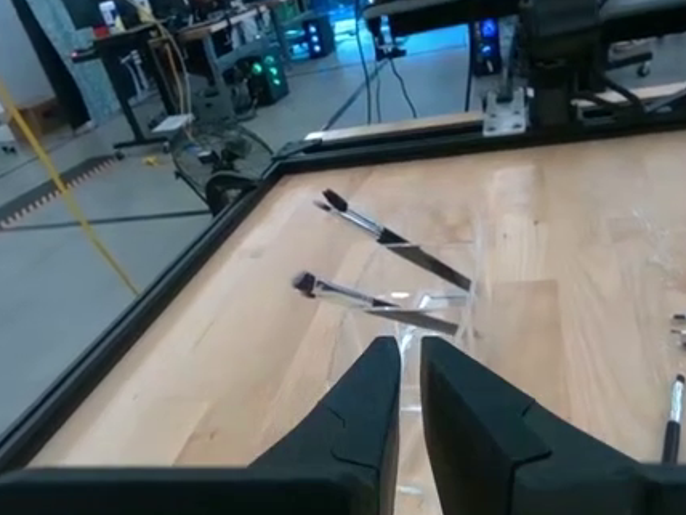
What's the camera's distance to the spot at x=100, y=268?
2581 mm

Work out how far the spot at x=157, y=215 is from the spot at x=613, y=23.
2651 mm

Guess how far the spot at x=447, y=328 is from the lens.
317 mm

Please report the distance between the lens and the spot at x=72, y=116.
4856 mm

Between the spot at x=244, y=199 and the spot at x=447, y=328, what's the distance?
397 mm

quick check: the spot at x=157, y=215 or the spot at x=613, y=23 closer to cam?
the spot at x=613, y=23

What's the z-distance of the spot at x=571, y=387 from the camera?
301 mm

